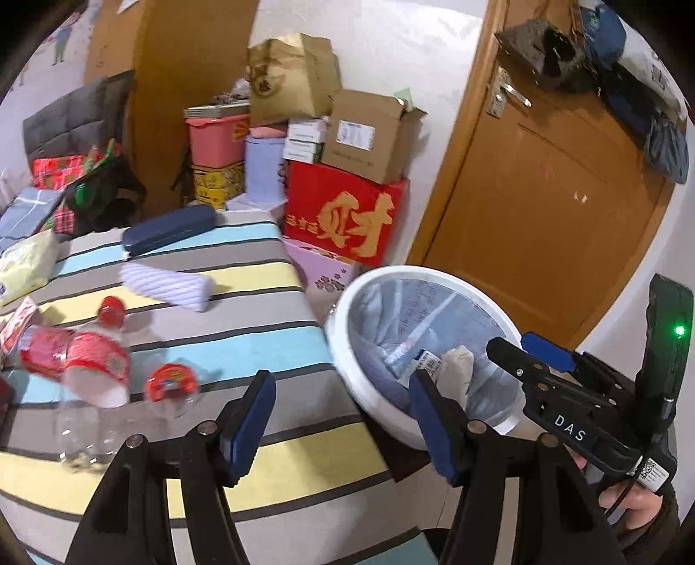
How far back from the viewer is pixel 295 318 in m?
0.252

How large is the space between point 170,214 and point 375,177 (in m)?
0.585

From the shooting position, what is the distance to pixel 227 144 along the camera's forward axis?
0.768 m

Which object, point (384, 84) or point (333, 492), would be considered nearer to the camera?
point (333, 492)

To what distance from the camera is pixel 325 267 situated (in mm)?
979

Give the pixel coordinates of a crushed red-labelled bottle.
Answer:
(87, 365)

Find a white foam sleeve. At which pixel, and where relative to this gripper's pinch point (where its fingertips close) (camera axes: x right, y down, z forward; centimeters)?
(170, 285), offset (-16.5, -5.2, 8.2)

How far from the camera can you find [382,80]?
0.662 m

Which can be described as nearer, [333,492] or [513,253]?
[333,492]

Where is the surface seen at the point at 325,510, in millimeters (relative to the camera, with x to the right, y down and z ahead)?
(-12, 134, 134)

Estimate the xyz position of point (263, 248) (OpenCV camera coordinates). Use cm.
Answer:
(-10.4, -7.0, 32.4)

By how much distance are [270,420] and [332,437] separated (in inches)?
1.81

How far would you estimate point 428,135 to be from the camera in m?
0.729

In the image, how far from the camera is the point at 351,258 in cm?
95.4

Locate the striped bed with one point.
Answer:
(243, 348)

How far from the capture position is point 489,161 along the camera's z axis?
66.6 centimetres

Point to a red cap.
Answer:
(112,304)

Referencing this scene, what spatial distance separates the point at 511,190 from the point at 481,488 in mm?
912

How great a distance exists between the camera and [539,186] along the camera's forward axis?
628mm

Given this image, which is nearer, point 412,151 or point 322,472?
point 322,472

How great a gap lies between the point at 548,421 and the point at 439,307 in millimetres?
275

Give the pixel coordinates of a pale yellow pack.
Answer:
(26, 265)

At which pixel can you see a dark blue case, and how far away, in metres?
[170, 228], 0.291 metres
